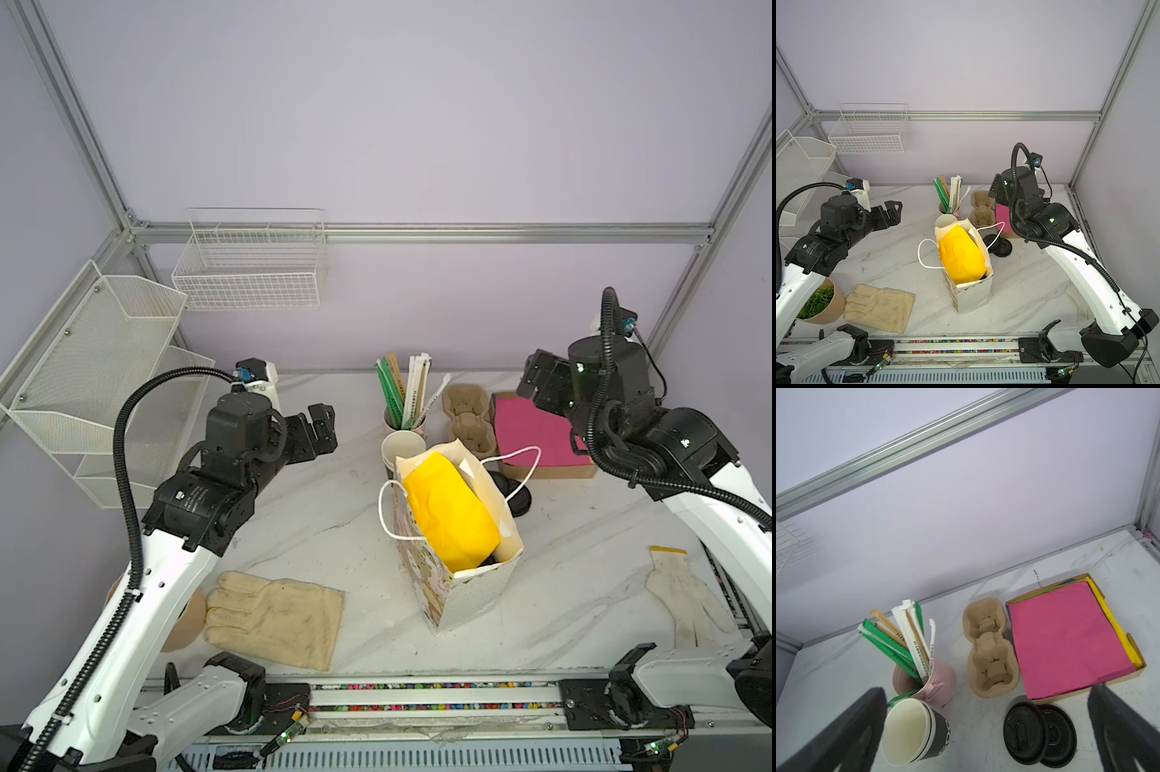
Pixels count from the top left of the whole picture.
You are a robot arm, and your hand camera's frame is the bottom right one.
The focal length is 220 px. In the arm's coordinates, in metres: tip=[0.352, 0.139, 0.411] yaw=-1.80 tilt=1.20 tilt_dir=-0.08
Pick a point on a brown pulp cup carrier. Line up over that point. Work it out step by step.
Brown pulp cup carrier: at (990, 650)
Going straight down, the gripper lands at: (1061, 754)
Offset right in the image ≈ -0.114 m
Offset up in the image ≈ 0.171 m
Image right, in the arm's axes = (cos(yaw), sin(yaw)) = (cos(-1.80), sin(-1.80)) = (-0.227, -0.974)
Image up, in the arm's axes = (-sin(yaw), cos(yaw)) = (0.974, -0.227)
Move = offset right × image right + offset up × image up = -0.114 × (-0.227, -0.974) + 0.171 × (0.974, -0.227) = (0.192, 0.072) m
Target = tip + move = (0.352, 0.139) + (0.192, 0.072) = (0.544, 0.211) m
Distance to move = √(0.192² + 0.072²) = 0.205 m
Already lined up (within 0.02 m)? 0.205 ≥ 0.02, so no
